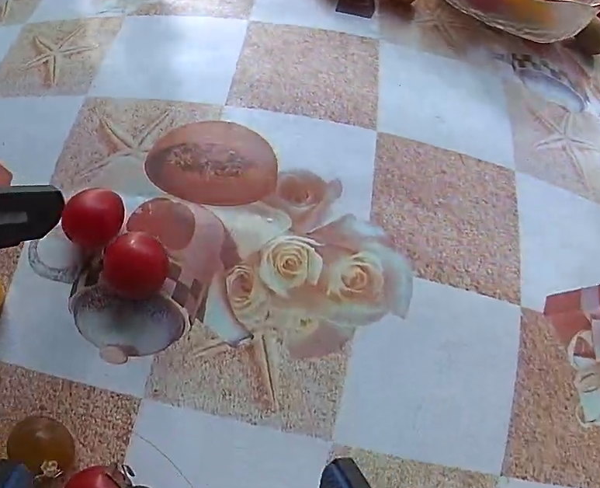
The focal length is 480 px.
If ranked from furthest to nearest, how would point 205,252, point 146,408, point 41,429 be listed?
point 205,252 > point 146,408 > point 41,429

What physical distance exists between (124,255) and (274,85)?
0.108 meters

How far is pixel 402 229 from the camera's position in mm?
183

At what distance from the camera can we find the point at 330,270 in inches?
6.81

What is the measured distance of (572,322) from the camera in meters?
0.175

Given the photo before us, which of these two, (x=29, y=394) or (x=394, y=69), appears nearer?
(x=29, y=394)

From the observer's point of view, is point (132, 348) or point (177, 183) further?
point (177, 183)

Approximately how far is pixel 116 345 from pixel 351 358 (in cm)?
8.2

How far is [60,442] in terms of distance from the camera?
12.7 centimetres

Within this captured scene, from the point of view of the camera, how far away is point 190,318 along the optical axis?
16.1 cm

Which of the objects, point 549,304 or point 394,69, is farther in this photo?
point 394,69

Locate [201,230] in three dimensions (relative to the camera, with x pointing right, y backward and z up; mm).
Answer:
(-37, -176, 5)

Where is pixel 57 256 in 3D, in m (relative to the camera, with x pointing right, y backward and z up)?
(-0.093, -0.168, -0.003)

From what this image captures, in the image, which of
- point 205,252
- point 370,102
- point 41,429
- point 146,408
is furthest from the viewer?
point 370,102

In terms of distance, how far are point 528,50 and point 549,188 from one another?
9.9cm

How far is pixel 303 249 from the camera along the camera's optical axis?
17.6 cm

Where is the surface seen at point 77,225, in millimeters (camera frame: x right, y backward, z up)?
(-78, -156, 8)

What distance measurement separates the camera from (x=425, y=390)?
0.158 metres

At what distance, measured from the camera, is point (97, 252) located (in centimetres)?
16.9

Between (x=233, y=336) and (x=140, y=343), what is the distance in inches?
1.29

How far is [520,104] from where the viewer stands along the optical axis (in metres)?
0.222

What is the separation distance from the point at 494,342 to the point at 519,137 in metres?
0.103

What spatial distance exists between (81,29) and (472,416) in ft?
0.856
